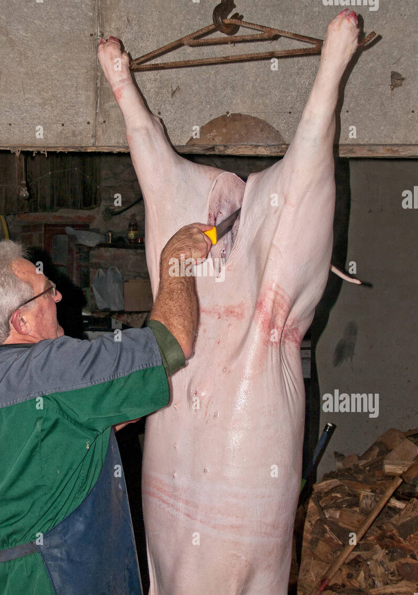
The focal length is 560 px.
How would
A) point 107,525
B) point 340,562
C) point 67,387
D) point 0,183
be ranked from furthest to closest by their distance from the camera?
point 0,183 → point 340,562 → point 107,525 → point 67,387

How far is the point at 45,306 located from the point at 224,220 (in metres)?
0.75

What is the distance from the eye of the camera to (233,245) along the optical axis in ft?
6.88

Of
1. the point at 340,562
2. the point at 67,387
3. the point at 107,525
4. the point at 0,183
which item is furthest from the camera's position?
the point at 0,183

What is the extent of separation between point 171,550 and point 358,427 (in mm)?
4010

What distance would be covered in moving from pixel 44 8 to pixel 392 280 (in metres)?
4.16

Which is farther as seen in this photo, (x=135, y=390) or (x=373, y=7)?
(x=373, y=7)

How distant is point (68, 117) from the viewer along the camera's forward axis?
2408 millimetres

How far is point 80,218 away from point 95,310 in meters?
1.02

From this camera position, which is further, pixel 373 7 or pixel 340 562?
pixel 340 562

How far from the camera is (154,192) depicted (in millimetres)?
2215

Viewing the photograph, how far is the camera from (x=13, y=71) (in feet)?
7.84

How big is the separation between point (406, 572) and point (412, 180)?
3442 mm

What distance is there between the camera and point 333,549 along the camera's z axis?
173 inches

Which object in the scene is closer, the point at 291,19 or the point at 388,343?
the point at 291,19

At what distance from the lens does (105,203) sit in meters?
6.11

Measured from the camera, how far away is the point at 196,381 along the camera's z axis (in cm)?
201

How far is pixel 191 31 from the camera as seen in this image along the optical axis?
2.31 m

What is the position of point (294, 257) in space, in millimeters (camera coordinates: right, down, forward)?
(288, -137, 1917)

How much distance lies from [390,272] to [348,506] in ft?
7.27

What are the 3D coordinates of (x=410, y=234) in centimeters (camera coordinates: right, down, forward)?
(195, -61, 551)

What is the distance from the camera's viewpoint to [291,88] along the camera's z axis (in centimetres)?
232

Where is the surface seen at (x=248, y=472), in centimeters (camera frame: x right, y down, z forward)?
(13, 58, 189)
